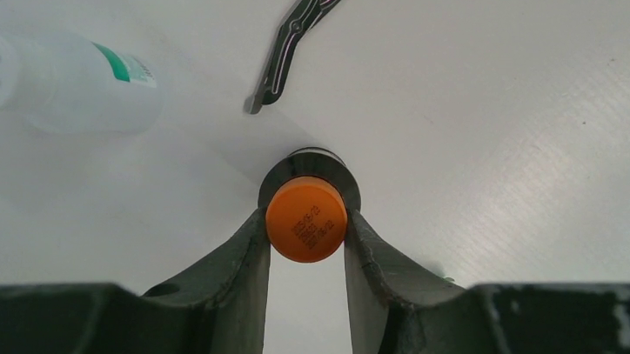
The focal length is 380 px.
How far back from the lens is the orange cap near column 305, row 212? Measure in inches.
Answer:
5.1 in
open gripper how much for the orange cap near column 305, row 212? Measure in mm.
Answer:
27 mm
